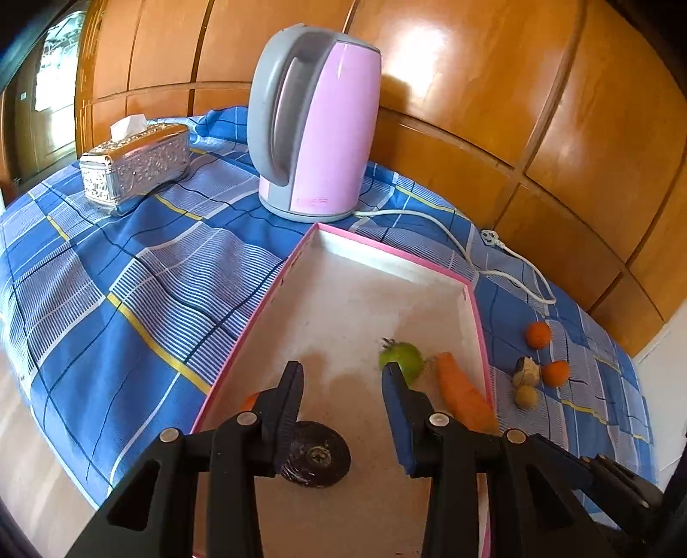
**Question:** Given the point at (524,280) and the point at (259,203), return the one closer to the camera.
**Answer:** the point at (259,203)

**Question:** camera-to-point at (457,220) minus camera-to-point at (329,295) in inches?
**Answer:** 7.6in

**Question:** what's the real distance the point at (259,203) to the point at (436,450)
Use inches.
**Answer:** 13.9in

